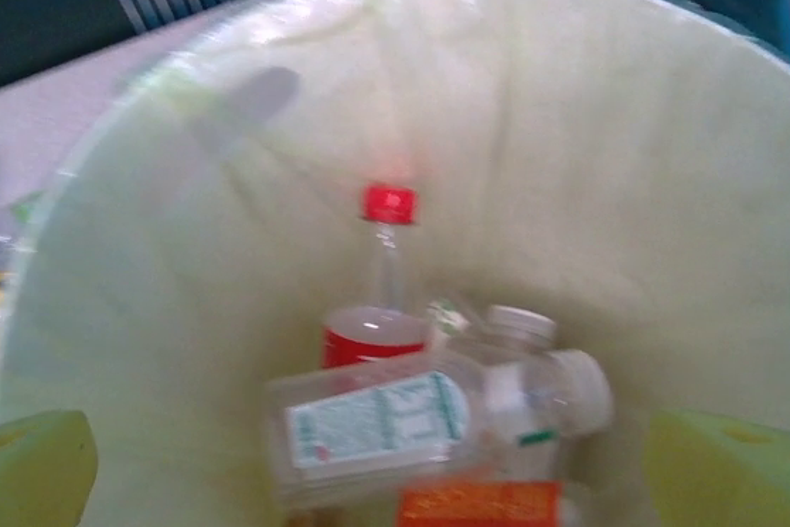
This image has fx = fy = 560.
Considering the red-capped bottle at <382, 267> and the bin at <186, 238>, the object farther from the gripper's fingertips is the red-capped bottle.
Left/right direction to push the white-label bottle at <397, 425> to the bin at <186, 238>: left.
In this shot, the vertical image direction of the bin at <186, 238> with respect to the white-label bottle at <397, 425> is up.
